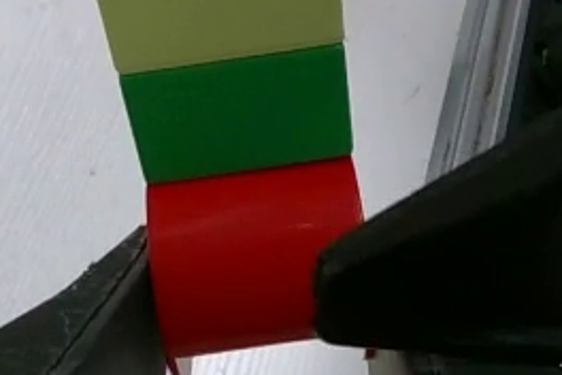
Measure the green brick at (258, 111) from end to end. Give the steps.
Physical span ~ 3.2 cm
Endpoints: (132, 130), (347, 99)
Span in the image = sqrt((347 - 132)**2 + (130 - 99)**2) = 217 px
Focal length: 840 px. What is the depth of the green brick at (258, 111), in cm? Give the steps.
Distance = focal length * physical span / span in the image = 840 * 3.2 / 217 = 12.4 cm
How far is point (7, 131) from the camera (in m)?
0.37
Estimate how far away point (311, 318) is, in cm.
12.5
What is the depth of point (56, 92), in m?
0.38
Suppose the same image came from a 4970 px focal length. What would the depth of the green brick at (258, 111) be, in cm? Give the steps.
Distance = focal length * physical span / span in the image = 4970 * 3.2 / 217 = 73.3 cm
